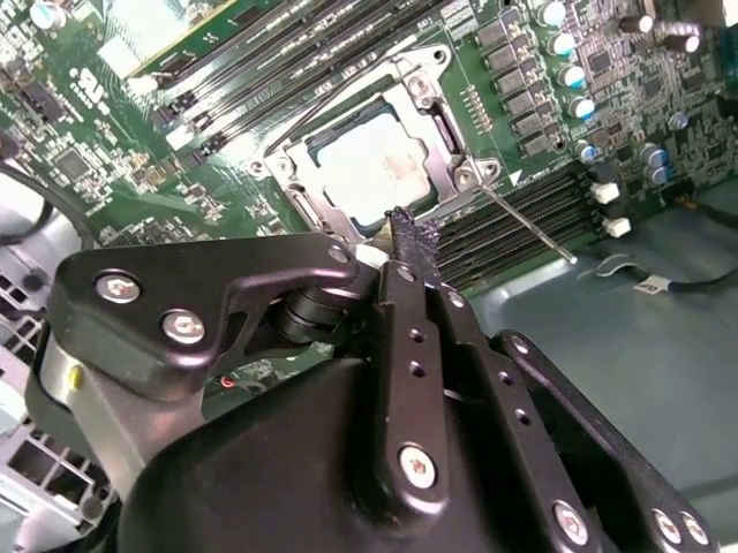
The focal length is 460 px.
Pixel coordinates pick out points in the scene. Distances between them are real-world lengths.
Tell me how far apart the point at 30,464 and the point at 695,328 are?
0.986ft

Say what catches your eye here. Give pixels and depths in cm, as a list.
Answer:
- cpu cover (446, 130): 20.2 cm
- motherboard (70, 173): 21.4 cm

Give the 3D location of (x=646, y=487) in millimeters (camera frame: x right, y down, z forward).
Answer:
(51, 39, 83)

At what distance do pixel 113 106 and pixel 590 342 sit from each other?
0.23 meters

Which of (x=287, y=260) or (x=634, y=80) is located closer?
(x=287, y=260)

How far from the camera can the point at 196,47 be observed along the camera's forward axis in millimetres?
170

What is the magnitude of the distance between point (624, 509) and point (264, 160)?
18.3 centimetres

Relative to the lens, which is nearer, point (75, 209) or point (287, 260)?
point (287, 260)

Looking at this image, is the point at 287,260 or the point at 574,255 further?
the point at 574,255

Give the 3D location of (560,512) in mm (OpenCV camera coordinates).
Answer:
(28, 34, 65)

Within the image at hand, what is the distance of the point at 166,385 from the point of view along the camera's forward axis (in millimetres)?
67

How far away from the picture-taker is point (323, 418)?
7.2cm

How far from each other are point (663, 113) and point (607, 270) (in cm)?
7.4

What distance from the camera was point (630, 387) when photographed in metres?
0.17

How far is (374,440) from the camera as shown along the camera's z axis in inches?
2.52

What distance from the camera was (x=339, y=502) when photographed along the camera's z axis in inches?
2.38

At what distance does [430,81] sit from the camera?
191 mm

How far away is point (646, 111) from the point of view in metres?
0.20
